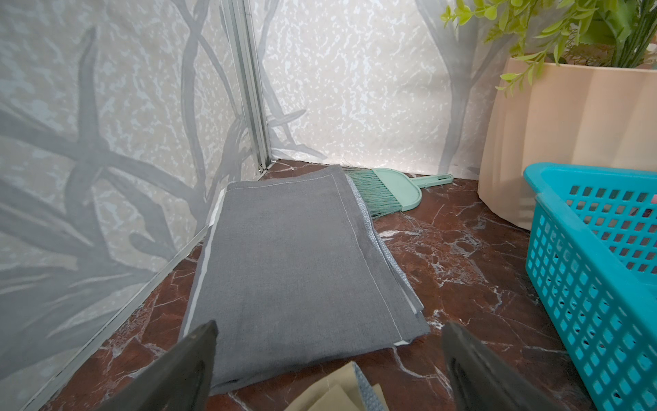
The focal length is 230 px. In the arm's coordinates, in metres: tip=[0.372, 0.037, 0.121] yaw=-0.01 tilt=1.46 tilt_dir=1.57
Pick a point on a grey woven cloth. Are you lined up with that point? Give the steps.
Grey woven cloth: at (302, 291)
Spot straight below the gripper: (329, 408)
Error right in the picture ≈ -0.026 m
Error up in the picture ≈ 0.093 m
Picture right, in the arm's axes = (cos(yaw), sin(yaw)) = (cos(-0.01), sin(-0.01)) = (1.000, -0.010)
Picture up, in the arm's axes = (-sin(yaw), cos(yaw)) = (0.010, 1.000)
Move = error right × picture right + error up × picture up = -0.026 × (1.000, -0.010) + 0.093 × (0.010, 1.000) = (-0.025, 0.093) m
New position = tip + move = (0.372, 0.037) + (-0.025, 0.093) = (0.347, 0.130) m
Distance to move = √((-0.025)² + 0.093²) = 0.096 m
Lined up (within 0.02 m)? 0.096 ≥ 0.02, so no
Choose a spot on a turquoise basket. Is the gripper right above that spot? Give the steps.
Turquoise basket: at (592, 261)
Spot straight below the gripper: (329, 408)
Error right in the picture ≈ 0.164 m
Error up in the picture ≈ 0.049 m
Picture right, in the arm's axes = (cos(yaw), sin(yaw)) = (cos(-0.01), sin(-0.01)) = (1.000, -0.010)
Picture up, in the arm's axes = (-sin(yaw), cos(yaw)) = (0.010, 1.000)
Move = error right × picture right + error up × picture up = 0.164 × (1.000, -0.010) + 0.049 × (0.010, 1.000) = (0.164, 0.047) m
New position = tip + move = (0.372, 0.037) + (0.164, 0.047) = (0.536, 0.084) m
Distance to move = √(0.164² + 0.047²) = 0.171 m
Lined up (within 0.02 m)? 0.171 ≥ 0.02, so no
